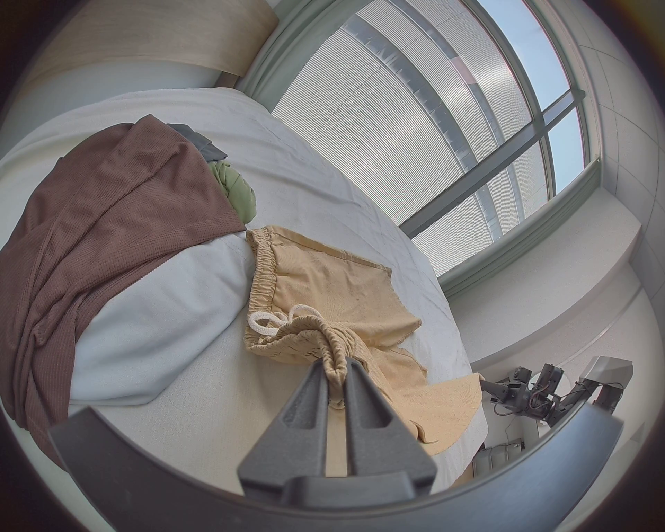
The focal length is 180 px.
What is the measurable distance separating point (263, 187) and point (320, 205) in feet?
0.61

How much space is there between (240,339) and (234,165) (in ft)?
1.17

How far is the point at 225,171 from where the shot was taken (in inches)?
9.29

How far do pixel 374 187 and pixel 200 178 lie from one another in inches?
48.69

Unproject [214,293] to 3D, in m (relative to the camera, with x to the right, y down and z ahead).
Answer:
(-0.125, 0.028, 0.170)

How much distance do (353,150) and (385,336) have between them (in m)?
1.15

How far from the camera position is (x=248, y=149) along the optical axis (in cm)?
40.5

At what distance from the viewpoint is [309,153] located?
79.3cm

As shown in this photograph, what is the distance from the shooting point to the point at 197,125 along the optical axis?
0.30 m

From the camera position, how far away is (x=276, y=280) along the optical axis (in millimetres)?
213

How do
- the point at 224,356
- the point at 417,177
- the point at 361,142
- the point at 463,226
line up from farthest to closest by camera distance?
1. the point at 463,226
2. the point at 417,177
3. the point at 361,142
4. the point at 224,356

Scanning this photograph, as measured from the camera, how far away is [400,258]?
834mm

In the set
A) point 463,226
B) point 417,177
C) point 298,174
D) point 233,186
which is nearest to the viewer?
point 233,186

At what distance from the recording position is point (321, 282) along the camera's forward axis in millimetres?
313

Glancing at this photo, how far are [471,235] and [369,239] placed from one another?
141.9 centimetres

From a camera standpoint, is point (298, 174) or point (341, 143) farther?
point (341, 143)

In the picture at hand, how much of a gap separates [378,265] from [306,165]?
0.47 m

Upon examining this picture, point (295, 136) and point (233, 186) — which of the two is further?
point (295, 136)

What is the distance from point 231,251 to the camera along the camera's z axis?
20.4 centimetres

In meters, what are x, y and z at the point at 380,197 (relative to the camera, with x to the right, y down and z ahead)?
(0.364, -0.527, 1.290)

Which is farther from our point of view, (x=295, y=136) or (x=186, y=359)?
(x=295, y=136)

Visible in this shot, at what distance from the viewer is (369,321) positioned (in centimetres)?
35.7

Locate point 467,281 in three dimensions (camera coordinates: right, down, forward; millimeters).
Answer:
(1464, 155, 1658)
